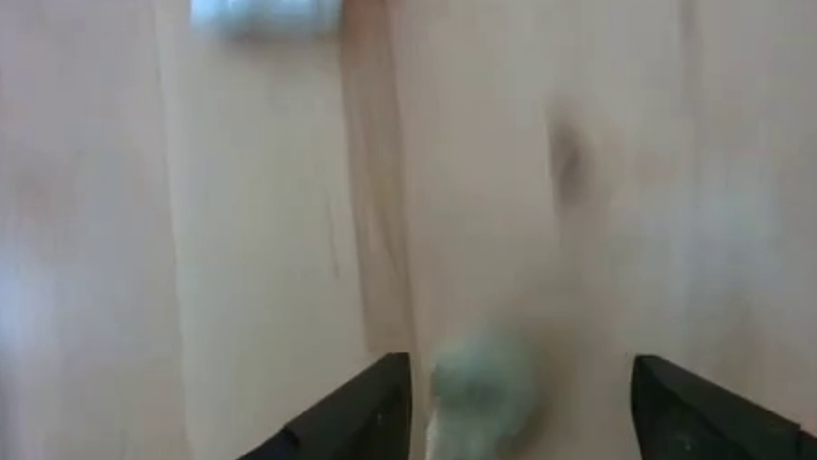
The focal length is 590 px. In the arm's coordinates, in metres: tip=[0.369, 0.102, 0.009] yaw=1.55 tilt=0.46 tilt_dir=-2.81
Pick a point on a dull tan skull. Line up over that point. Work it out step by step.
Dull tan skull: at (469, 413)
Where the gripper would land: (530, 374)
Gap right in the picture ≈ -0.013 m
Gap up in the picture ≈ -0.008 m
Picture right, in the arm's axes = (cos(yaw), sin(yaw)) = (cos(1.55), sin(1.55)) = (0.021, 1.000)
Picture up, in the arm's axes = (-sin(yaw), cos(yaw)) = (-1.000, 0.021)
Move = gap right * picture right + gap up * picture up = -0.013 * (0.021, 1.000) + (-0.008) * (-1.000, 0.021) = (0.008, -0.013) m
New position = tip + move = (0.369, 0.102) + (0.008, -0.013) = (0.377, 0.089) m
Distance to move = sqrt(0.008^2 + (-0.013)^2) = 0.015 m
Lined up before moving (within 0.02 m)? 0.015 < 0.02, so yes
